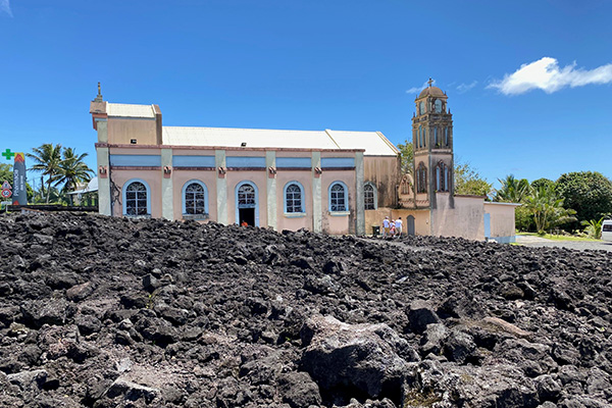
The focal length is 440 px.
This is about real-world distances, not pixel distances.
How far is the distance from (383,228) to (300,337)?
2098 centimetres

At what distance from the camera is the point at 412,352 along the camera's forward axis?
4469 mm

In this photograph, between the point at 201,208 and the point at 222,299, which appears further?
the point at 201,208

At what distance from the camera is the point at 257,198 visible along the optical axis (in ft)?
74.4

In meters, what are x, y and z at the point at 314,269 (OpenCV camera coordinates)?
(0.17, 1.28, 8.53)

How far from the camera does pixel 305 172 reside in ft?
77.3

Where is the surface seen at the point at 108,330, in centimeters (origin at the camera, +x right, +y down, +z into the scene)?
(-229, 147, 511)

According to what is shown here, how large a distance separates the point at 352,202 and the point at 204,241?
15.1m

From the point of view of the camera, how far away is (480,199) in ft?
87.2

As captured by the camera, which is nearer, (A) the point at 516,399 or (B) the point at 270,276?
(A) the point at 516,399

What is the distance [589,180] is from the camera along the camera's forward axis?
130 feet

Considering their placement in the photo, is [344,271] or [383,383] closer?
[383,383]

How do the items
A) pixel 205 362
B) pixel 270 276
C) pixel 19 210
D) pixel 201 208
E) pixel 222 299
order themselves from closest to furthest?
pixel 205 362 < pixel 222 299 < pixel 270 276 < pixel 19 210 < pixel 201 208

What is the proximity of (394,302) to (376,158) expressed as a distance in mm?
20875

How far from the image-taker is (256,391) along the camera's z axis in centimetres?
400

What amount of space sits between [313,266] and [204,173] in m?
14.4

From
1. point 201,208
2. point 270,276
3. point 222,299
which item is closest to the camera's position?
point 222,299

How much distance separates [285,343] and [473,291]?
447 centimetres

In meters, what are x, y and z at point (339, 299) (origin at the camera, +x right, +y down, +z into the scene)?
(0.51, 1.47, 6.77)

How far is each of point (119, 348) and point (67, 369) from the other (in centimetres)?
60

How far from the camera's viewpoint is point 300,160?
923 inches

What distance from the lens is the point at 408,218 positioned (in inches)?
1045

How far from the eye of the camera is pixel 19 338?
4836mm
